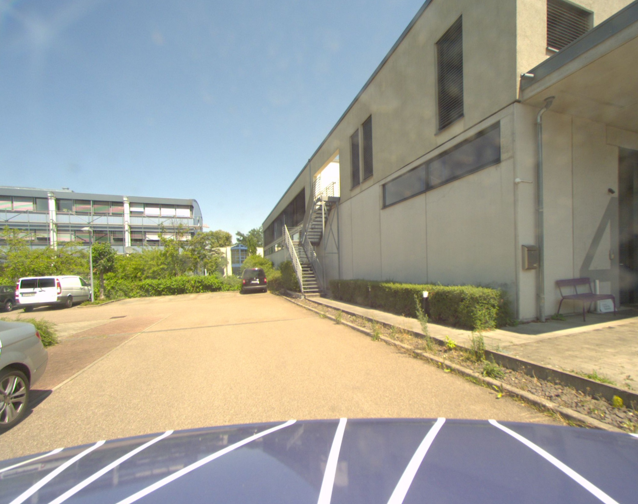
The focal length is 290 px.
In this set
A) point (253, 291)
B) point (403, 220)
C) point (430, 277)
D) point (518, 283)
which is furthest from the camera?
point (253, 291)

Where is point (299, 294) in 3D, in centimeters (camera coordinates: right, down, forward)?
(-104, 246, 1654)

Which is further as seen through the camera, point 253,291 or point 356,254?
point 253,291

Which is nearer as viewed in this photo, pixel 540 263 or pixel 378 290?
pixel 540 263

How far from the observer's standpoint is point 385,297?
8596 millimetres

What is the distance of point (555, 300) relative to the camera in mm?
5974

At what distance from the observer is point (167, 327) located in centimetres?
999

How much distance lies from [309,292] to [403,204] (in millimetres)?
7046

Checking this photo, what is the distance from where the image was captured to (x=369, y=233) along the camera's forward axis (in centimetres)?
1236

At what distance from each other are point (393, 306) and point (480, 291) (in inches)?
97.3

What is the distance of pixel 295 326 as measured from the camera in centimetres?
887

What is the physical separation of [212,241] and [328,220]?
1511 centimetres

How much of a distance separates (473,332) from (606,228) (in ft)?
15.6

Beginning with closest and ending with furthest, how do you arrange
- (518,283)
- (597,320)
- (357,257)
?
(518,283) < (597,320) < (357,257)

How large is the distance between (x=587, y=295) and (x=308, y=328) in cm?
713

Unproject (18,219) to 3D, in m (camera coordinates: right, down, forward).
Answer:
(-28.48, -2.97, 30.69)

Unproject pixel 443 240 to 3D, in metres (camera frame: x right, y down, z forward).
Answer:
(3.55, -0.31, 7.92)

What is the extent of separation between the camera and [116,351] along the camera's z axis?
7.05 meters

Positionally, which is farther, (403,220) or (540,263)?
(403,220)

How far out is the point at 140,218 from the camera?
1320 inches

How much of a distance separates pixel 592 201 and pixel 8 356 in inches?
417

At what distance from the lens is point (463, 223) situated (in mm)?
7247

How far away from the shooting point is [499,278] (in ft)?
20.2
